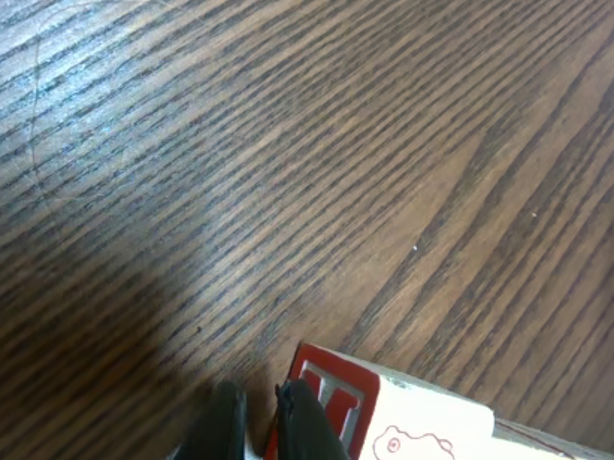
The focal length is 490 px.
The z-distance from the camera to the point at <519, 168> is 5.7 inches.
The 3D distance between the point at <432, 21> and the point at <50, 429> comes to 5.1 inches.
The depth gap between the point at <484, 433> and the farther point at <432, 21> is 1.2 inches.
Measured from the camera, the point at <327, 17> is 4.5 inches away.
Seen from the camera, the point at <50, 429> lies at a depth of 3.5 inches.
